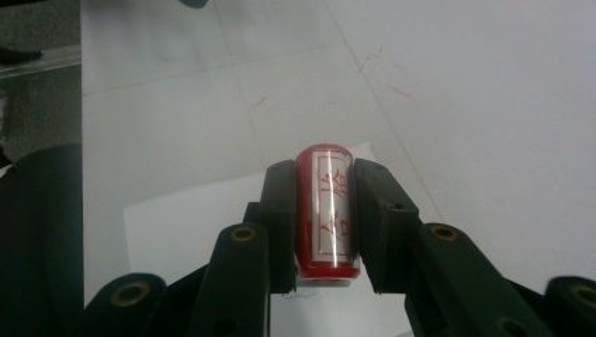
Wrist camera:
Depth estimate for the red stamp located at <331, 211>, please.
Answer: 0.087 m
Seen from the camera, which is farther off, point <376, 148> or point <16, 211>?
Answer: Point <16, 211>
What's the distance between point <562, 54> and the red stamp located at <331, 211>?
Answer: 0.286 m
If you measured straight from point <544, 215> to point <571, 135> with a ruler, what would you get?
Answer: 0.072 m
Is the gap between the camera and point <544, 215> smaller than 0.4 m?
Answer: Yes
Is the separation between point <183, 76> and the camera under 0.3 m?
Answer: Yes
Range to point <187, 103>?
Answer: 0.210 m
Which one's further back, point <562, 54> or point <571, 135>?
Answer: Point <562, 54>
